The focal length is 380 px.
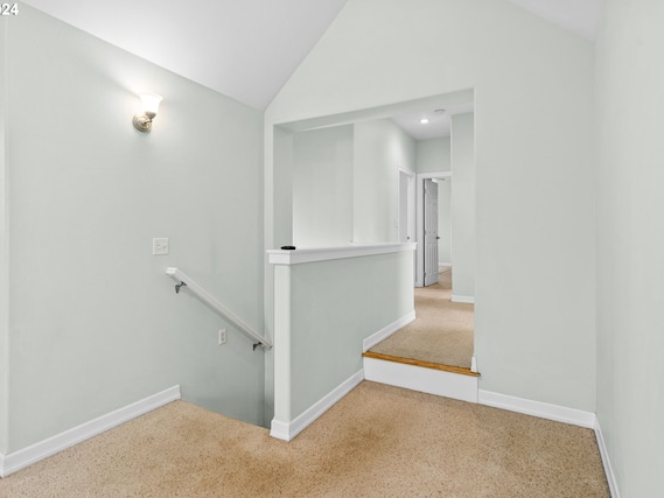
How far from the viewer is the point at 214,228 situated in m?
3.14

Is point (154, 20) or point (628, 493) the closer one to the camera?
point (628, 493)

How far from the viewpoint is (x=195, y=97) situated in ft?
9.73

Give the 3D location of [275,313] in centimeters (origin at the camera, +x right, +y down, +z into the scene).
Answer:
(-34, 39, 230)

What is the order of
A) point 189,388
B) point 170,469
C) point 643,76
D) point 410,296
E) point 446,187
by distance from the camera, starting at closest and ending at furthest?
point 643,76, point 170,469, point 189,388, point 410,296, point 446,187

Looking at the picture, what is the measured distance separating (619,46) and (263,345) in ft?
10.9

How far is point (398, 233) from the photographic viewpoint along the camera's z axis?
243 inches

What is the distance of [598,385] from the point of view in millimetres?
2194

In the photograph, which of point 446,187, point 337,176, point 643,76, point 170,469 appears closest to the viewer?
point 643,76

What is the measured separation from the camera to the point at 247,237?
138 inches

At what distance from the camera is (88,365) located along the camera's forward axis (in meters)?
2.30

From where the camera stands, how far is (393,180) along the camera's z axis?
19.7ft

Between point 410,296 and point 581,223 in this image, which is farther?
point 410,296

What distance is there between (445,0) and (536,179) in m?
1.45

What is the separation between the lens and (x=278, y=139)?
3666 millimetres

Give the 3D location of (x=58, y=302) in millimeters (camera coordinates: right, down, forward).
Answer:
(-1538, 303, 2174)

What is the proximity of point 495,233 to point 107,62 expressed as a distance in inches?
107

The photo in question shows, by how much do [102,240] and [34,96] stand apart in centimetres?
84

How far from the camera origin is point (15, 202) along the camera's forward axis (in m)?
1.99

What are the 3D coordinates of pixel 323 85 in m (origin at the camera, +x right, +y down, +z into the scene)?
(-0.07, -1.39, 3.24)

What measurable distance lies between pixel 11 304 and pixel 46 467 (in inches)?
34.0

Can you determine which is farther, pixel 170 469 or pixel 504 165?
pixel 504 165

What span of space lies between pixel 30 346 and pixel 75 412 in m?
0.47
